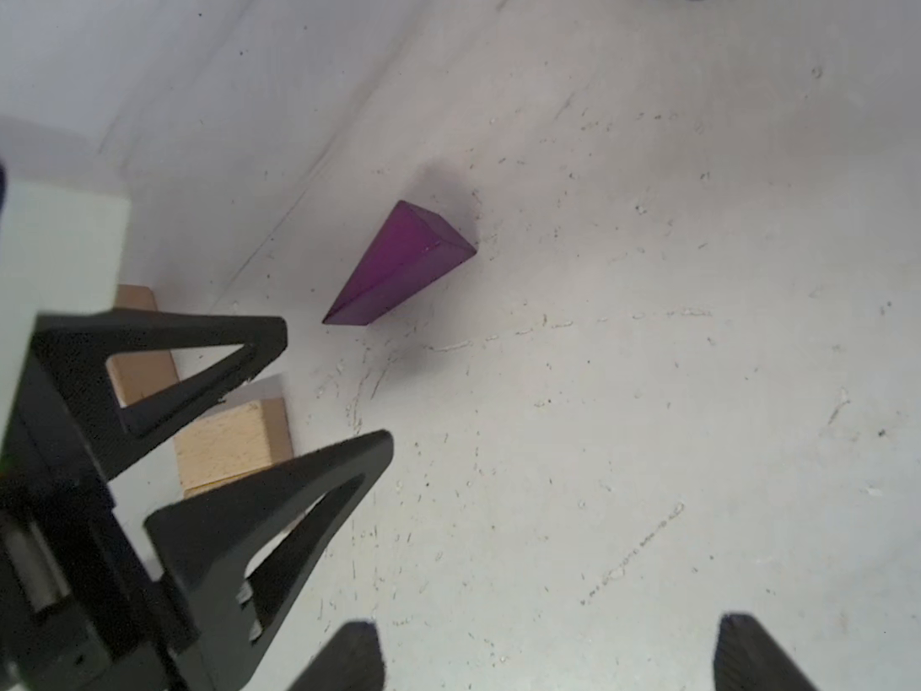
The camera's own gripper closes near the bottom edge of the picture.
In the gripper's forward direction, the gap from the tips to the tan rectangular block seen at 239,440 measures 15 cm.
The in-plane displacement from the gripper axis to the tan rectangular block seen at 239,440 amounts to 14 cm left and 8 cm down.
